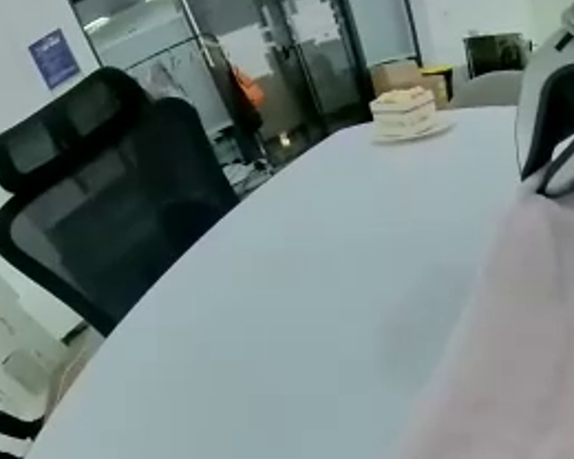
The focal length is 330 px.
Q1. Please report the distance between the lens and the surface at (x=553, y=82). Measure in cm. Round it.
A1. 19 cm

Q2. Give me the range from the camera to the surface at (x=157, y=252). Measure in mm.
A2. 783 mm

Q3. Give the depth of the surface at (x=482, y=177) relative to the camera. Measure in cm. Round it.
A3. 36 cm

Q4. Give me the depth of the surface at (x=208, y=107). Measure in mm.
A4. 3622 mm

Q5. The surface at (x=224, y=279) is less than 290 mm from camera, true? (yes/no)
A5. No

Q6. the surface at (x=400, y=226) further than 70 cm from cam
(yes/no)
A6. No

